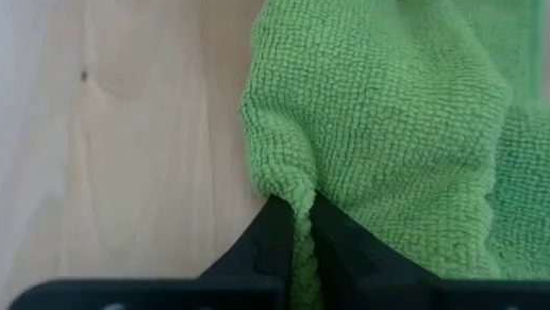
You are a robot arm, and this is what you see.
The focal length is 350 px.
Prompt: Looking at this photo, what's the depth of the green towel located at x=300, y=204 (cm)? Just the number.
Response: 9.3

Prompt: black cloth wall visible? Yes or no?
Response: no

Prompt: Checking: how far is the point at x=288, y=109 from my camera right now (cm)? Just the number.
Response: 10.8

